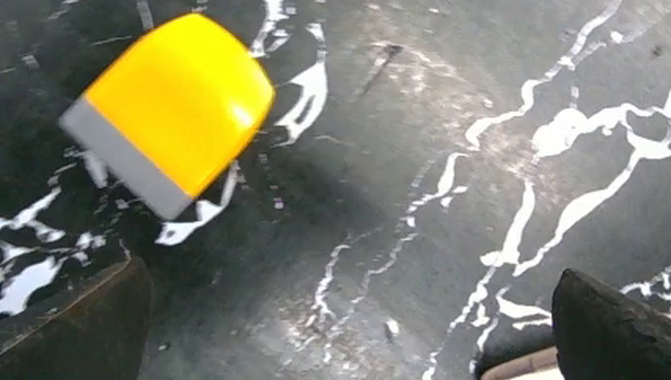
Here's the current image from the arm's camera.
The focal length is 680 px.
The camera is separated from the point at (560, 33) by 9.0 inches.
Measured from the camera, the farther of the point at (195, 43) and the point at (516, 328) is the point at (516, 328).
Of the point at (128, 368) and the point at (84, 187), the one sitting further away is the point at (84, 187).
